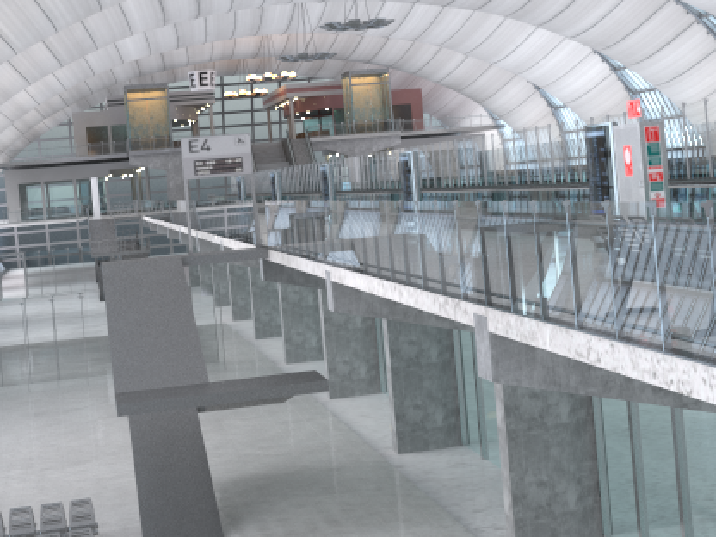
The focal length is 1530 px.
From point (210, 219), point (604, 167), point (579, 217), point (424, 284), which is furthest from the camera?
point (210, 219)

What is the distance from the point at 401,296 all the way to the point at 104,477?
1816cm

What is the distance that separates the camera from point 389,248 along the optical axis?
65.6 ft

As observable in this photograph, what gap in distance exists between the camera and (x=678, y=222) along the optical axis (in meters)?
10.0

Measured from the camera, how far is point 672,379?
413 inches

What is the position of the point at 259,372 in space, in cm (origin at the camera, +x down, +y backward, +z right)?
(352, -5297, -333)

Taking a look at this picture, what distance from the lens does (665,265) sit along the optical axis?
10358 millimetres

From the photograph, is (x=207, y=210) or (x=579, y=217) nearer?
(x=579, y=217)

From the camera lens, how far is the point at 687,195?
72.1 feet

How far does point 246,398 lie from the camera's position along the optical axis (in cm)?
2672

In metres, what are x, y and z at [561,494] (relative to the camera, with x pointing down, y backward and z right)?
(3.84, -26.10, 3.48)

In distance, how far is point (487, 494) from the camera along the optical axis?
30473 mm

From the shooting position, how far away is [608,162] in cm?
2174

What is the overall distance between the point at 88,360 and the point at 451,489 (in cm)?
2511

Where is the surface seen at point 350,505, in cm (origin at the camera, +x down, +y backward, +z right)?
(460, -3037, -12)

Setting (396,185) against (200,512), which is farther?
(396,185)

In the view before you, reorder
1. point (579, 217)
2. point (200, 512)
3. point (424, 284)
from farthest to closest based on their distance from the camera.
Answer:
point (200, 512)
point (424, 284)
point (579, 217)

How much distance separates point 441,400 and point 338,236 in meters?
12.6

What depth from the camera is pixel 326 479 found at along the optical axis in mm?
33193

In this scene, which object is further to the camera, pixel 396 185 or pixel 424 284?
pixel 396 185

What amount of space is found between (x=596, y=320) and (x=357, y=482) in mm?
21013

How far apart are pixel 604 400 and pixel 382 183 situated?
27842 millimetres

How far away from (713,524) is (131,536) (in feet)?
40.7
